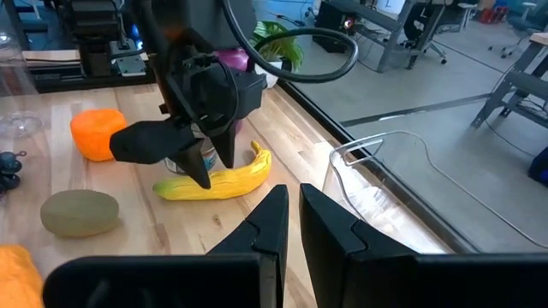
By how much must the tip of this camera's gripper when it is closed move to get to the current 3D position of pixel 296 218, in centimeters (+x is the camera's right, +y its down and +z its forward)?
(2.2, 7.3, 26.9)

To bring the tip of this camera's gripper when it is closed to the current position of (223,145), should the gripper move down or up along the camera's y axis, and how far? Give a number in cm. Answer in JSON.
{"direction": "up", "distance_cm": 2.5}

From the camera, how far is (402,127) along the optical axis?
233.1 cm

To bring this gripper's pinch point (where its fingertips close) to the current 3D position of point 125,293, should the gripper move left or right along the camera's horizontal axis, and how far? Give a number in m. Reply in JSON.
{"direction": "left", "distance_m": 0.029}

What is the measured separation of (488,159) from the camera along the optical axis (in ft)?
7.165

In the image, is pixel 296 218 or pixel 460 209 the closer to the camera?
pixel 296 218

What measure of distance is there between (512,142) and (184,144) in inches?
122.18

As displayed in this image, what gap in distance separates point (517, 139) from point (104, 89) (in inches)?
126.58

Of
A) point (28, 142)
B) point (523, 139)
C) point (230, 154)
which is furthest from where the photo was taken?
point (523, 139)

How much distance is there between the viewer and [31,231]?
0.301 metres

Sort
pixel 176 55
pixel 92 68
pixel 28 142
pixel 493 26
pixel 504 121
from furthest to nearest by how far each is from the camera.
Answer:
pixel 493 26, pixel 504 121, pixel 92 68, pixel 28 142, pixel 176 55

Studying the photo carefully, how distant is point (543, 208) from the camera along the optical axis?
1.837 meters

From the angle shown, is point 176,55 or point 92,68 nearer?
point 176,55

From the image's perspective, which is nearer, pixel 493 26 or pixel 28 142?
pixel 28 142

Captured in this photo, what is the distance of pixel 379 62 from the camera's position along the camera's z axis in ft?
10.506

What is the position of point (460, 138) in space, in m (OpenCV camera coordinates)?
(1.608, -0.112, 2.369)

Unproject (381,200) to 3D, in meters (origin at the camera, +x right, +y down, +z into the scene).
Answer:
(0.168, 0.077, 0.431)

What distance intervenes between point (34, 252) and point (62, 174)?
0.377 feet

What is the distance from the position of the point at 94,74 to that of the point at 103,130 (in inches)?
8.68

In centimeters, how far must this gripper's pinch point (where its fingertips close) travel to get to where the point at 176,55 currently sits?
20.6

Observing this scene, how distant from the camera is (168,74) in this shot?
0.263 m

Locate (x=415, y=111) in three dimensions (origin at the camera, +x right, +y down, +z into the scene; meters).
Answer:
(1.347, -0.373, 2.615)

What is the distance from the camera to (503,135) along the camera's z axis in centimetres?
251.6

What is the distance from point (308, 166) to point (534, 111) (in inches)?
115.35

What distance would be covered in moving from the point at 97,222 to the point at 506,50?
5903 mm

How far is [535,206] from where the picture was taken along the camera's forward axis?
6.036 ft

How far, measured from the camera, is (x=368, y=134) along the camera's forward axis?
2.156 m
